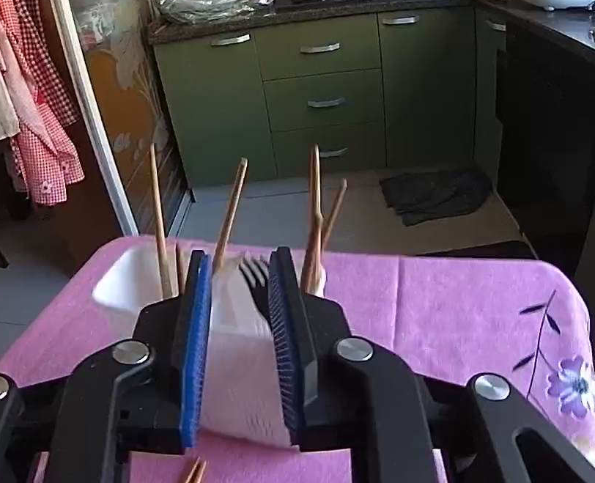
How far is the holder at (245, 378) from me, looking through this camera?
~0.273 metres

Does pixel (308, 67) appear deeper in the image than pixel (78, 102)? Yes or no?
yes

Checking: how far is pixel (400, 34) from my camera right now?
~1.550 metres

Quick one: depth of pixel (474, 361)?
~0.381 metres

How far is pixel (66, 388) from where the picture was taken?
~0.068 metres

Give the depth of pixel (549, 258) relative to the camera.
~1.274 metres

depth of pixel (34, 362)
~0.422 metres

